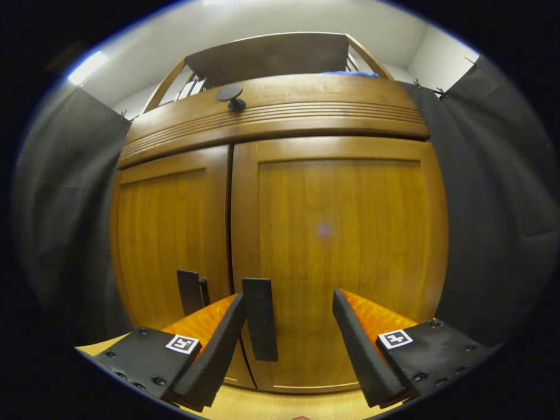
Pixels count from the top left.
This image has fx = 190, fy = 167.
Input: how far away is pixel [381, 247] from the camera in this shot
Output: 0.177 metres.
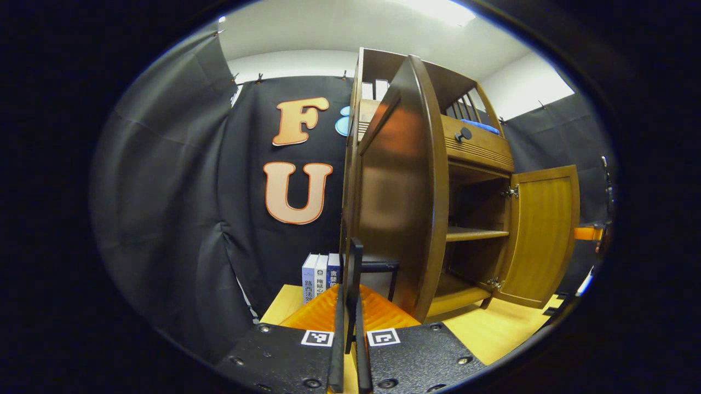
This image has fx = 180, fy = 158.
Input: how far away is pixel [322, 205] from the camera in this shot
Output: 0.791 metres.
